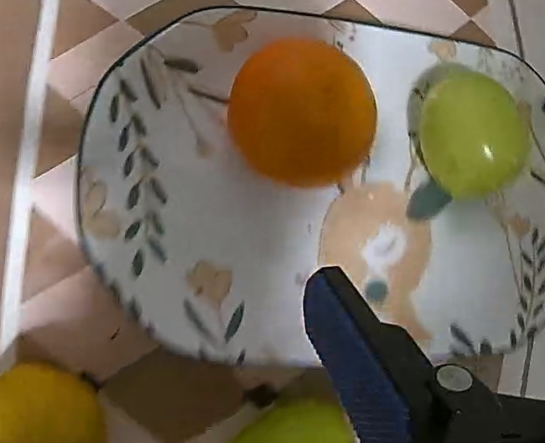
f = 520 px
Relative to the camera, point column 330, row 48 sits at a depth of 0.205 m.
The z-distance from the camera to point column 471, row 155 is 0.220 m.
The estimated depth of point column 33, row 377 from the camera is 0.180 m.
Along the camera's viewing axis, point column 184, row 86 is 0.228 m out.
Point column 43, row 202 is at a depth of 0.220 m.
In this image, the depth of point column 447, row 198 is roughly 0.262 m.
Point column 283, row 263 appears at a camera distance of 0.239 m.
